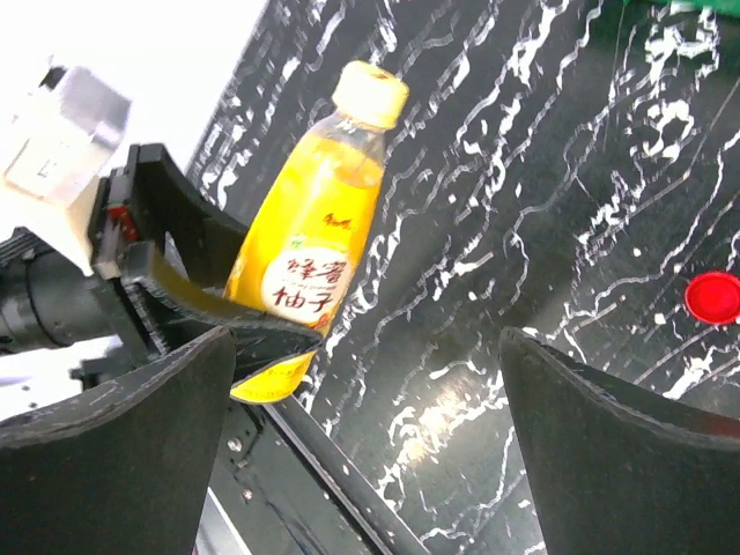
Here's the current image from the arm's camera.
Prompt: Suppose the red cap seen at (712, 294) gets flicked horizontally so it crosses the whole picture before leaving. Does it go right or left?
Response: left

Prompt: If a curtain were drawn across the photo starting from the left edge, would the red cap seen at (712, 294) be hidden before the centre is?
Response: no

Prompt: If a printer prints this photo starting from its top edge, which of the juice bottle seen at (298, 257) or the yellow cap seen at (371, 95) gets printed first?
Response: the yellow cap

